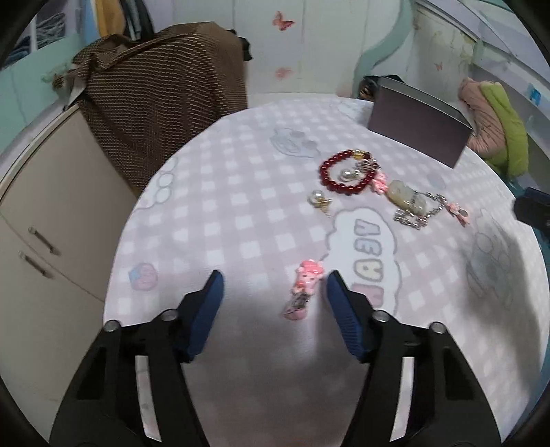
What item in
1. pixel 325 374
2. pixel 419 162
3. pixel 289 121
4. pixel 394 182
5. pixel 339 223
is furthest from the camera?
pixel 289 121

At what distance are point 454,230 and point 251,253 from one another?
18.9 centimetres

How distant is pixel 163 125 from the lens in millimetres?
534

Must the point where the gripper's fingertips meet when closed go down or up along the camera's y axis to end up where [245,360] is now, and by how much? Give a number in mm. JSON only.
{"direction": "down", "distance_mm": 41}

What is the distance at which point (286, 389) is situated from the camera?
3.39 inches

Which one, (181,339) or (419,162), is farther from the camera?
(419,162)

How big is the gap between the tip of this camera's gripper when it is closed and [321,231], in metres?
0.047

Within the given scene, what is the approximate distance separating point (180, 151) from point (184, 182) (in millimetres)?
60

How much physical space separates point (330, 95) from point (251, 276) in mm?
1413

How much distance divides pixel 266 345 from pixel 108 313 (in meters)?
0.113

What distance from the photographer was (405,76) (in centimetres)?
104.5

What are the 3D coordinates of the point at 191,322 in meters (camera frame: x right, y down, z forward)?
(-0.032, 0.039, 0.070)

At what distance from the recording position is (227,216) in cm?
15.7

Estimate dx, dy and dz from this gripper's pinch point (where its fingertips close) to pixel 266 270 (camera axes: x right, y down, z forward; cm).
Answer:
(-0.5, -0.4, 0.1)

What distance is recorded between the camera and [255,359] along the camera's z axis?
0.097 meters

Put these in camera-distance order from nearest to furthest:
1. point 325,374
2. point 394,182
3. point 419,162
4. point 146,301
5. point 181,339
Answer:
point 181,339 → point 325,374 → point 146,301 → point 394,182 → point 419,162

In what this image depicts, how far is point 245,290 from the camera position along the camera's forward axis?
12.3cm

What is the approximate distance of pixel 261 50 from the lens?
94.2cm

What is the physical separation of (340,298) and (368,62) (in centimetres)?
150.9

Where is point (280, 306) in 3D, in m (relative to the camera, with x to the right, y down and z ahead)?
(0.003, 0.050, 0.117)

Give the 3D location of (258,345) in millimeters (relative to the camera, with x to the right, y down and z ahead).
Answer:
(-9, 69, 102)

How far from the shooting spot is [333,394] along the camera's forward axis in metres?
0.083

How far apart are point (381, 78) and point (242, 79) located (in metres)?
0.711

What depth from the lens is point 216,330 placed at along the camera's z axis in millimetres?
107

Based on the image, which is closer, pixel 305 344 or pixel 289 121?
pixel 305 344

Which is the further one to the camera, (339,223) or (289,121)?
(289,121)

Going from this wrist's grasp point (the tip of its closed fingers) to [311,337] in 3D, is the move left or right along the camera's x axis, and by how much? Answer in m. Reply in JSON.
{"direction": "right", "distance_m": 0.020}
